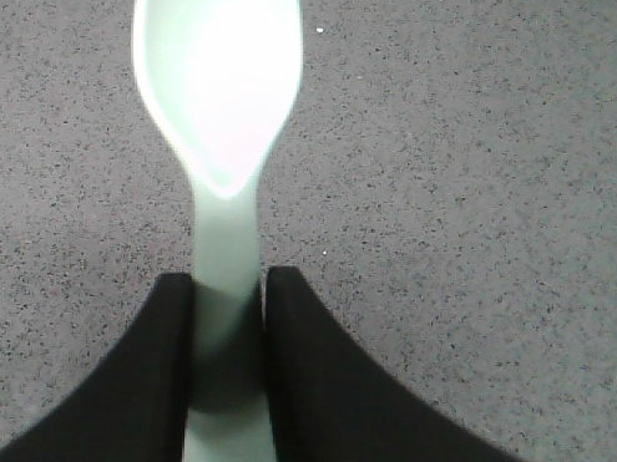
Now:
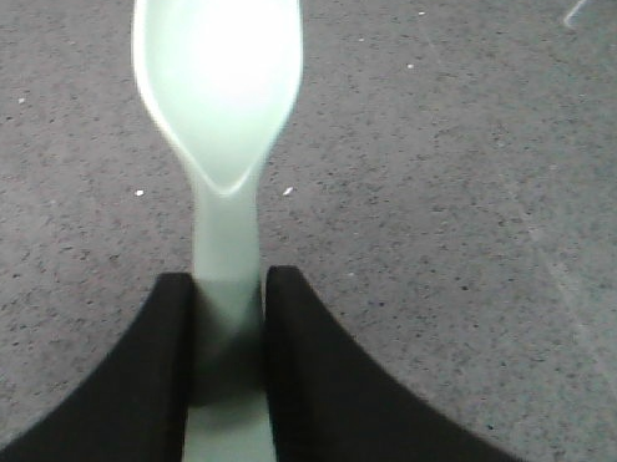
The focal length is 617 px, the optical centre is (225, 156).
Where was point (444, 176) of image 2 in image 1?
out of view
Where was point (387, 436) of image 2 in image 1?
on the gripper
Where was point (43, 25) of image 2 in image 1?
out of view
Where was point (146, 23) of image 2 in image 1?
moved
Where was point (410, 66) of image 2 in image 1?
out of view
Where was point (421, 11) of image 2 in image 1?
out of view
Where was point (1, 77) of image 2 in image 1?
[391, 15]
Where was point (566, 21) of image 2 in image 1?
out of view
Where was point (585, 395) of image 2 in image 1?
out of view
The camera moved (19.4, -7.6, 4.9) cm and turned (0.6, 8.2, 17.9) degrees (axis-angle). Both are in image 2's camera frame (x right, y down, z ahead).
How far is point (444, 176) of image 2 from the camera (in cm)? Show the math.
In image 1: out of view, so can't triangulate
Estimated depth: about 45.3 cm
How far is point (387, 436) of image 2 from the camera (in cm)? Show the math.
In image 1: it moves with the camera, so can't triangulate
Estimated depth: about 6.7 cm
